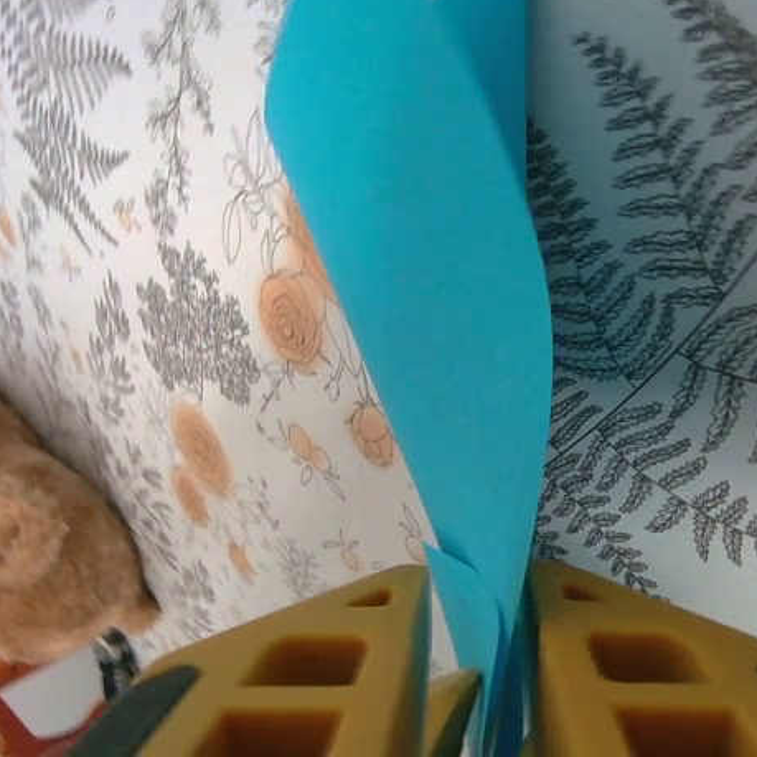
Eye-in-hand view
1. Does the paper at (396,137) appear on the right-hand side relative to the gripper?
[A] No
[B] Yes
[A] No
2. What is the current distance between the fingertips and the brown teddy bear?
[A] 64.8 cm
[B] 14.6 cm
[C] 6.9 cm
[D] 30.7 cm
[D] 30.7 cm
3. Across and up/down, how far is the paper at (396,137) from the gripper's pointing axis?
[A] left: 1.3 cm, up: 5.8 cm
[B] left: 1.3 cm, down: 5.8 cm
[A] left: 1.3 cm, up: 5.8 cm
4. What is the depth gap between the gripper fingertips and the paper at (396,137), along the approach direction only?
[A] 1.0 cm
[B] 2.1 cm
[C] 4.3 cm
[C] 4.3 cm
